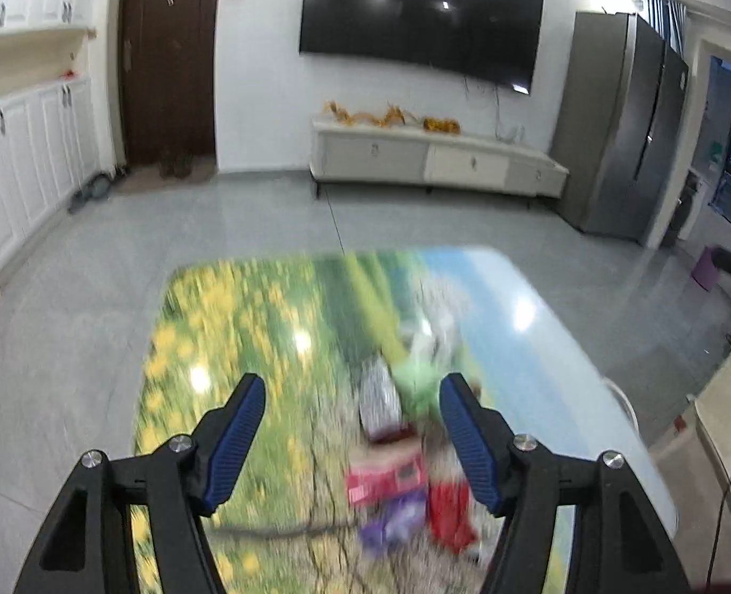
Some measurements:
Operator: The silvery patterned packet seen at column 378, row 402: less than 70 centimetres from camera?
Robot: Yes.
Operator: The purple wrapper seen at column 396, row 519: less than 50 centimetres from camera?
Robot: Yes.
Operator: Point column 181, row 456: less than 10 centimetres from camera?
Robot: Yes.
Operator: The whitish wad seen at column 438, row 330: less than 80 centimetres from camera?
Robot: Yes.
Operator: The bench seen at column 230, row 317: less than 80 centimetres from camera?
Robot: Yes.
